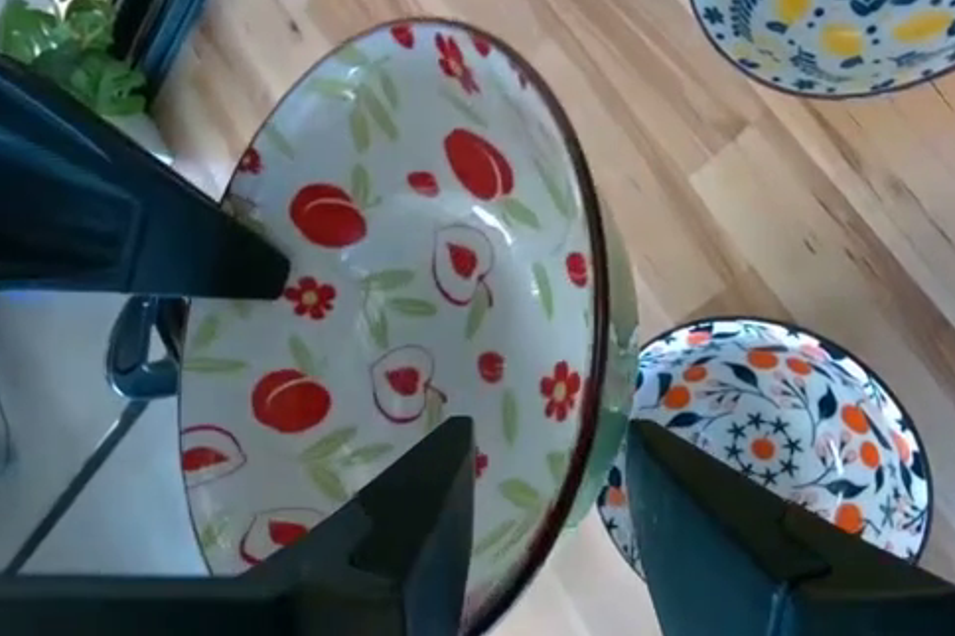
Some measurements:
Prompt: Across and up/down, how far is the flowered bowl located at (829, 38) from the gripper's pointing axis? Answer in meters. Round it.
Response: The in-plane displacement from the gripper axis to the flowered bowl located at (829, 38) amounts to 0.11 meters right and 0.08 meters up.

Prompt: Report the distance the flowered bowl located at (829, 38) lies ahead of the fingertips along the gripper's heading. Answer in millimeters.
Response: The flowered bowl located at (829, 38) is 168 millimeters ahead.

